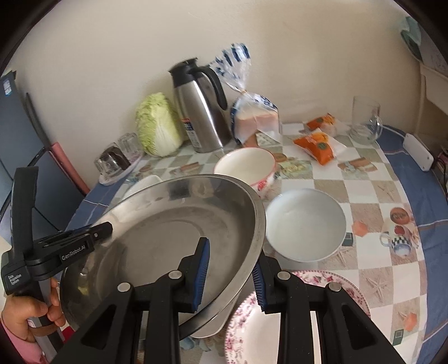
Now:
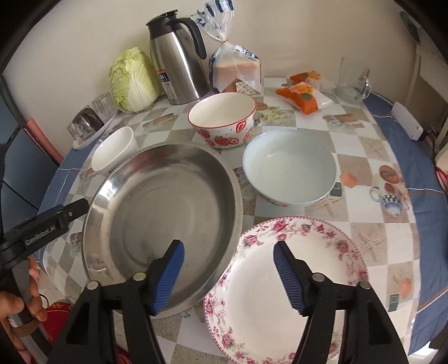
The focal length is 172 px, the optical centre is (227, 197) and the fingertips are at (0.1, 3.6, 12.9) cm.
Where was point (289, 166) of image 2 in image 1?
[304, 224]
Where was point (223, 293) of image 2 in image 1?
[242, 333]
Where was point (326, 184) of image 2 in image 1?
[337, 240]
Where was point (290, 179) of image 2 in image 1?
[305, 235]
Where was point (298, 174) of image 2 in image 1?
[312, 230]
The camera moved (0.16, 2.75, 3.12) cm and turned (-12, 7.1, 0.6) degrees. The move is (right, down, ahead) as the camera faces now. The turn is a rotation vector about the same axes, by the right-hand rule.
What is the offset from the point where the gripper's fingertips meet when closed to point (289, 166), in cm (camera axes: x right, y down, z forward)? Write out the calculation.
Match in image 1: (304, 224)
Lens distortion: too large to triangulate
Depth by eye ≈ 22.1 cm
Right of the camera ≈ 8.5 cm
Down from the camera ≈ -4.2 cm
From the fingertips = (right, down, depth) − fingertips = (8.5, -4.2, 22.1) − (0.1, 3.6, 12.9) = (8.4, -7.8, 9.2) cm
Would the fingertips close on that exact spot? no
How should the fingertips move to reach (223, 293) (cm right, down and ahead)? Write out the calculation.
Match in image 1: (242, 333)
Lens distortion: too large to triangulate
Depth by eye ≈ 16.7 cm
Right of the camera ≈ -0.4 cm
Down from the camera ≈ 10.4 cm
From the fingertips = (right, down, depth) − fingertips = (-0.4, 10.4, 16.7) − (0.1, 3.6, 12.9) = (-0.5, 6.8, 3.8) cm
Would the fingertips close on that exact spot? no
